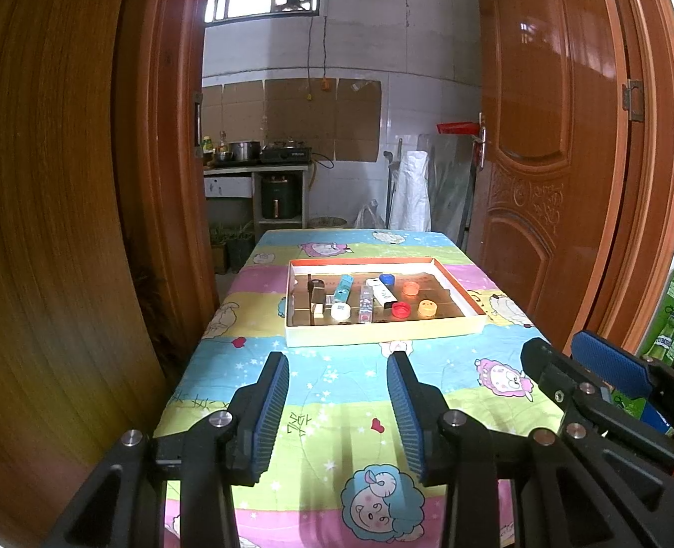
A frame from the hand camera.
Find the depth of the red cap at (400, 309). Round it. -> Somewhere near 0.48 m.
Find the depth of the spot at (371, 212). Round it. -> Somewhere near 1.67 m.
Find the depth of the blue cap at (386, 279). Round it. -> Somewhere near 0.57 m.
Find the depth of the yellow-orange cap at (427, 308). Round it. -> Somewhere near 0.48 m.
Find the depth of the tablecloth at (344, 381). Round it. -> Somewhere near 0.35 m.
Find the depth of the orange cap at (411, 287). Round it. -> Somewhere near 0.53 m.
